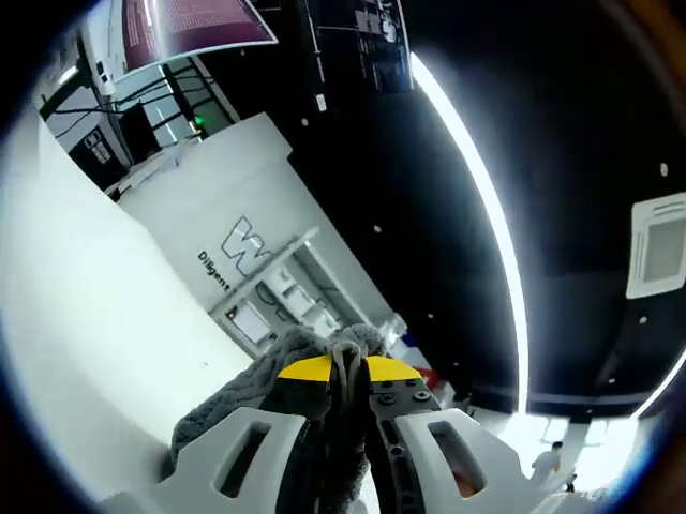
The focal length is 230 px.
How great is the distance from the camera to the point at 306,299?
7.899 feet

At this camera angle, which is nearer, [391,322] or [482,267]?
[482,267]

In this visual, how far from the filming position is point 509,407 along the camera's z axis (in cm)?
381.2

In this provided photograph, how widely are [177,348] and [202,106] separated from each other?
3753 millimetres

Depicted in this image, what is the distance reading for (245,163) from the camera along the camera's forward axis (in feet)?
7.58

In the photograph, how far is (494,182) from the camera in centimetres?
136.2

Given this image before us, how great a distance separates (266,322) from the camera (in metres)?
2.24

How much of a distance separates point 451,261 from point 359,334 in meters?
2.79

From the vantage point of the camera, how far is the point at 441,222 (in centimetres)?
235.7

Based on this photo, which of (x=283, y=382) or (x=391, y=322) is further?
(x=391, y=322)

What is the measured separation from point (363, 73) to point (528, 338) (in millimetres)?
3127

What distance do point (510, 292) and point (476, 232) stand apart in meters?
0.75

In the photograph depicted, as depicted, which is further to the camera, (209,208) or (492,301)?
(492,301)

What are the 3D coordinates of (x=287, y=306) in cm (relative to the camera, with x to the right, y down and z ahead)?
(-60.7, 51.6, 222.3)

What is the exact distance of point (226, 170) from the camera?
217.3 cm

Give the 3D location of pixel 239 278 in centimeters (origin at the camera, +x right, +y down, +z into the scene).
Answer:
(-127.0, 26.8, 245.9)

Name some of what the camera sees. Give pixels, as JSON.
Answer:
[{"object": "towel", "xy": [230, 403]}]

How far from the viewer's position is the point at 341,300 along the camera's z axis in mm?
2799
